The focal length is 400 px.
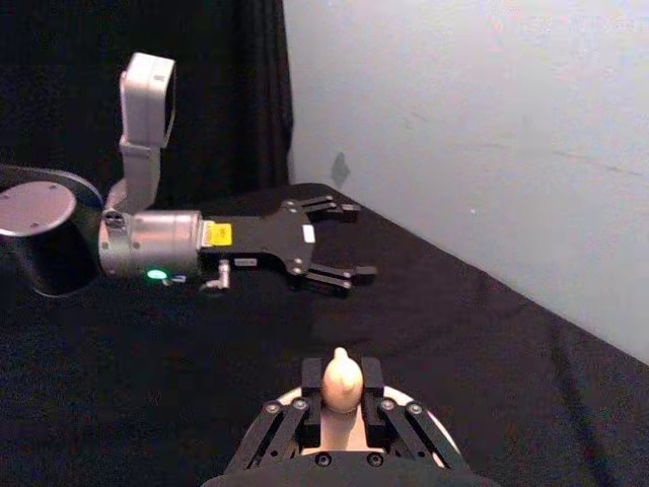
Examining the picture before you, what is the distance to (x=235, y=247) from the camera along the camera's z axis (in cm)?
33.0

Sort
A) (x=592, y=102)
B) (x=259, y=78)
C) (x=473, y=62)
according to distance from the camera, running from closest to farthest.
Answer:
1. (x=592, y=102)
2. (x=473, y=62)
3. (x=259, y=78)

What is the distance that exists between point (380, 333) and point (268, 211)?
390 mm

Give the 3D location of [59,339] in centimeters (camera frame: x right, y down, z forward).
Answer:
(-27.5, 10.0, 41.4)

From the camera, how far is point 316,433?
13.1cm

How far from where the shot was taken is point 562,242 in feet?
1.45

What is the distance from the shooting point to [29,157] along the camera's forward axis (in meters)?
0.76

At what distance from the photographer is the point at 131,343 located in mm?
413

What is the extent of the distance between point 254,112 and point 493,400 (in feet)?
2.50

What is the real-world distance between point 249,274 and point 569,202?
390 mm

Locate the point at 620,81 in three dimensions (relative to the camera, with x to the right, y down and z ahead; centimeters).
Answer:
(27.0, -14.7, 35.9)

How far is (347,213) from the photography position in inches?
14.99

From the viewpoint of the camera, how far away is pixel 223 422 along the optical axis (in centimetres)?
33.0

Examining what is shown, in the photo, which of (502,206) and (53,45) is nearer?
(502,206)

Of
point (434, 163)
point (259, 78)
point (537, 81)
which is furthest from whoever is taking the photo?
point (259, 78)

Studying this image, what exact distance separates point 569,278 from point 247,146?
0.72m

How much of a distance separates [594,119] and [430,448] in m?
0.40

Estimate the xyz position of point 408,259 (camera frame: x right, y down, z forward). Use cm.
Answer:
(12.3, 2.2, 57.0)

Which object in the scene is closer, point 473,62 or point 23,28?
point 473,62

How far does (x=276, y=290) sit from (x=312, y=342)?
10.8 centimetres

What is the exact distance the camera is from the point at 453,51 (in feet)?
1.65

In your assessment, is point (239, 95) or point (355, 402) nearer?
point (355, 402)

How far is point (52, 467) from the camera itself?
0.958 feet
